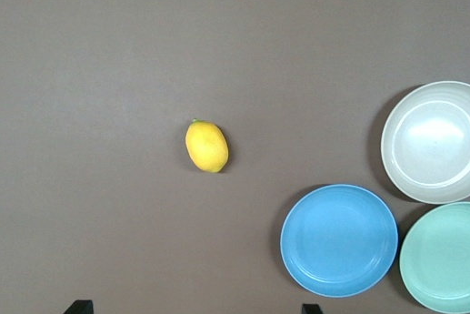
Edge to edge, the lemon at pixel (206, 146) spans 0.07 m.
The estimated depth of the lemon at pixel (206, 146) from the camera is 0.54 m.
